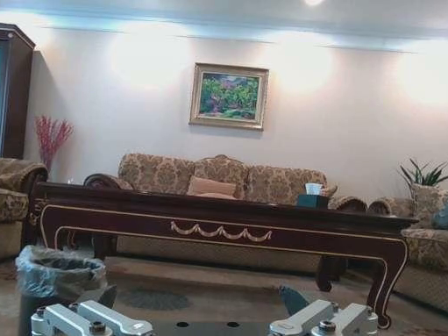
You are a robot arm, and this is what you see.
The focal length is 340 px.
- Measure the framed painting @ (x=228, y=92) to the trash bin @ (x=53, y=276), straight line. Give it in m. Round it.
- 3.26 metres.
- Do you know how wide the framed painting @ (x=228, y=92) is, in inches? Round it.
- 31 inches.
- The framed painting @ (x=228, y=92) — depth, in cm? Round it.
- 367 centimetres.
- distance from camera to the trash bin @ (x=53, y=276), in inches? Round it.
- 35 inches.
